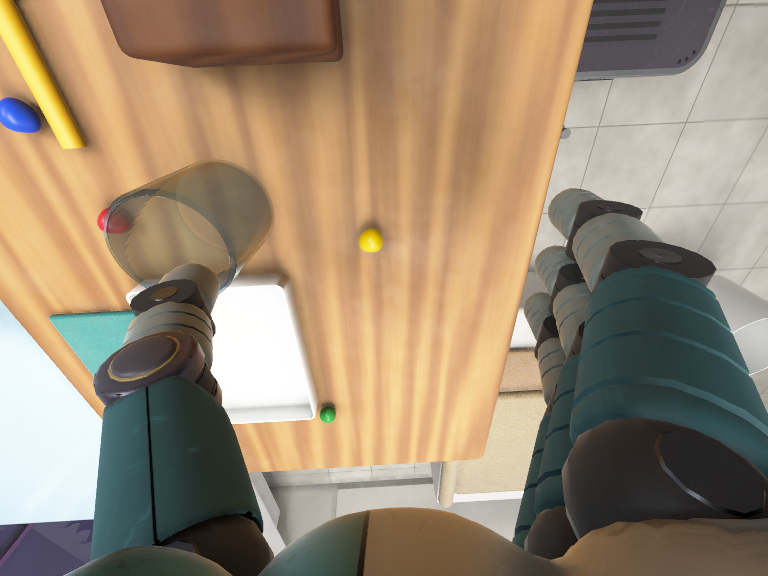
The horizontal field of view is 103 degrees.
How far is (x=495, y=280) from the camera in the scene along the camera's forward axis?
35.1 cm

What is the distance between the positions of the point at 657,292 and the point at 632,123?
4.437 ft

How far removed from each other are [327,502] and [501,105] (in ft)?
8.290

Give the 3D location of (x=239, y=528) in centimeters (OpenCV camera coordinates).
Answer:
(-3.6, 6.0, 7.7)

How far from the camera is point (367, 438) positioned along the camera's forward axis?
0.504 metres

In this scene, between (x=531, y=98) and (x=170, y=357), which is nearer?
(x=170, y=357)

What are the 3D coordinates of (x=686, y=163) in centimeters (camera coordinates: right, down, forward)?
(110.4, -45.5, 111.9)

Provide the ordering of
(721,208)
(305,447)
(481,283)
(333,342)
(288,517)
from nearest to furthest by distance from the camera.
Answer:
(481,283) → (333,342) → (305,447) → (721,208) → (288,517)

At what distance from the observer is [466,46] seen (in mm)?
237

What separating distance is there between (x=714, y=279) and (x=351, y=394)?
1.292 metres

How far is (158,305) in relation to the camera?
0.151 meters

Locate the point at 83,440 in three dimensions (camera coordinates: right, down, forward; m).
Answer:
(-0.485, 0.246, 0.495)

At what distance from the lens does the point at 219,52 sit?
173mm

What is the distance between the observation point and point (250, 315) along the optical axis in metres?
0.360

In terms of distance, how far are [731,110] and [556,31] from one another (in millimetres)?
1371

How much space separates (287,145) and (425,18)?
0.471 ft

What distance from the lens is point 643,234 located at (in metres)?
0.118

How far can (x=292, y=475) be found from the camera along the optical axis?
7.045ft

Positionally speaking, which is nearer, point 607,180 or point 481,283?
point 481,283

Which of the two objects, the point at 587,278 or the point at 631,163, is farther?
the point at 631,163

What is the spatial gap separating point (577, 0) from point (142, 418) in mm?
356

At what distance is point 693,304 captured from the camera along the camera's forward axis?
79 millimetres

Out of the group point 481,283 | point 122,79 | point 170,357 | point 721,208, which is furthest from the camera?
point 721,208
